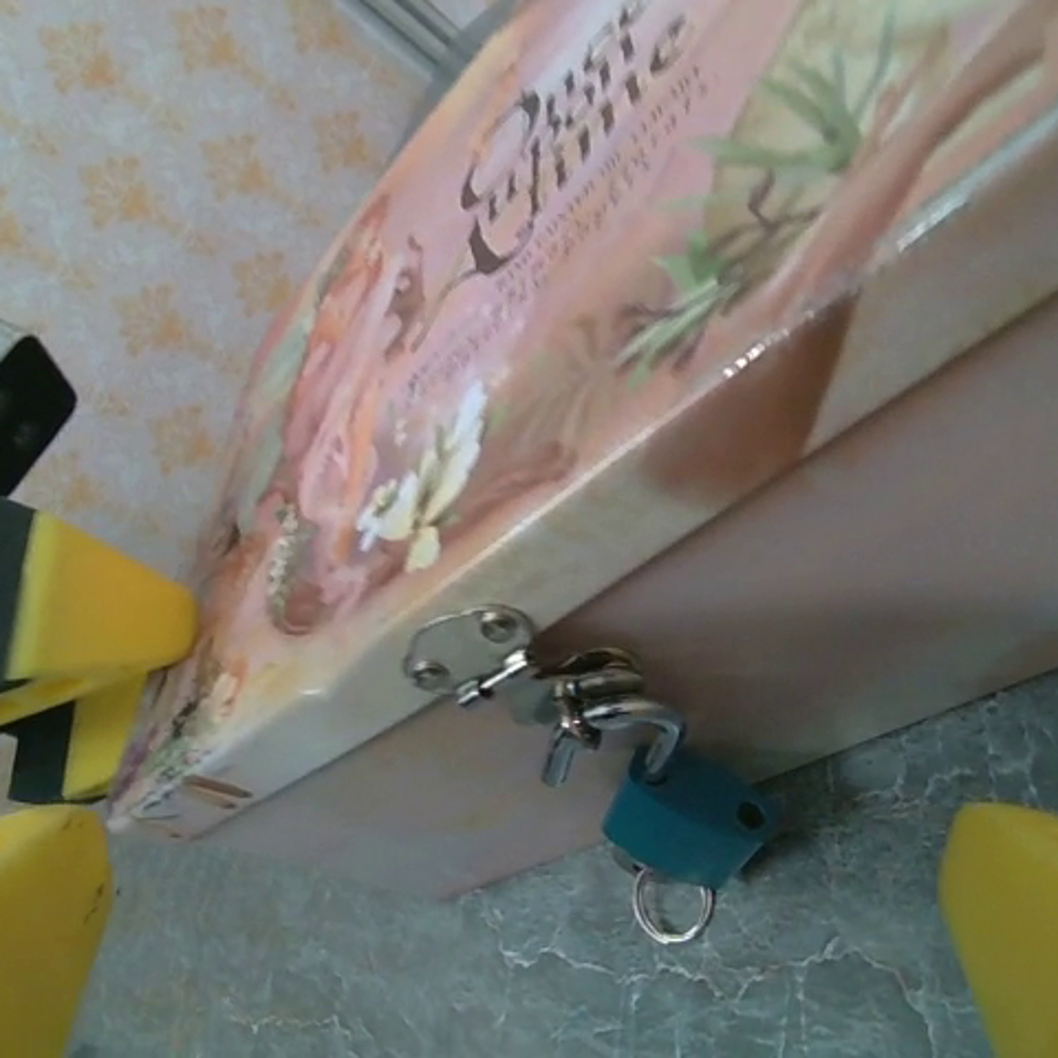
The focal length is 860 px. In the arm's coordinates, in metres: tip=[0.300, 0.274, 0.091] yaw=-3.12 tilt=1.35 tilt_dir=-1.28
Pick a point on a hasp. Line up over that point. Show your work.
Hasp: at (470, 649)
Spot straight below the gripper: (904, 981)
Error right in the image ≈ -0.009 m
Error up in the image ≈ 0.030 m
Image right, in the arm's axes = (cos(yaw), sin(yaw)) = (cos(-3.12), sin(-3.12)) = (-1.000, -0.022)
Image up, in the arm's axes = (-sin(yaw), cos(yaw)) = (0.022, -1.000)
Move = error right × image right + error up × image up = -0.009 × (-1.000, -0.022) + 0.030 × (0.022, -1.000) = (0.010, -0.030) m
New position = tip + move = (0.300, 0.274) + (0.010, -0.030) = (0.310, 0.244) m
Distance to move = √(0.010² + (-0.030)²) = 0.032 m
Lined up before the move (within 0.02 m)? 0.032 ≥ 0.02, so no
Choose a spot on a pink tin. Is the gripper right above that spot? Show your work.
Pink tin: at (534, 285)
Spot straight below the gripper: (904, 981)
Error right in the image ≈ 0.018 m (measured in the arm's xy plane; from this camera angle, the point appears left of the landing spot)
Error up in the image ≈ 0.078 m
Image right, in the arm's axes = (cos(yaw), sin(yaw)) = (cos(-3.12), sin(-3.12)) = (-1.000, -0.022)
Image up, in the arm's axes = (-sin(yaw), cos(yaw)) = (0.022, -1.000)
Move = error right × image right + error up × image up = 0.018 × (-1.000, -0.022) + 0.078 × (0.022, -1.000) = (-0.016, -0.078) m
New position = tip + move = (0.300, 0.274) + (-0.016, -0.078) = (0.284, 0.196) m
Distance to move = √((-0.016)² + (-0.078)²) = 0.080 m
Lined up (within 0.02 m)? 0.080 ≥ 0.02, so no
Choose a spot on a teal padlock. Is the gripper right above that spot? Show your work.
Teal padlock: at (688, 818)
Spot straight below the gripper: (904, 981)
Error right in the image ≈ -0.015 m
Error up in the image ≈ 0.023 m
Image right, in the arm's axes = (cos(yaw), sin(yaw)) = (cos(-3.12), sin(-3.12)) = (-1.000, -0.022)
Image up, in the arm's axes = (-sin(yaw), cos(yaw)) = (0.022, -1.000)
Move = error right × image right + error up × image up = -0.015 × (-1.000, -0.022) + 0.023 × (0.022, -1.000) = (0.016, -0.023) m
New position = tip + move = (0.300, 0.274) + (0.016, -0.023) = (0.316, 0.251) m
Distance to move = √(0.016² + (-0.023)²) = 0.028 m
Lined up (within 0.02 m)? 0.028 ≥ 0.02, so no
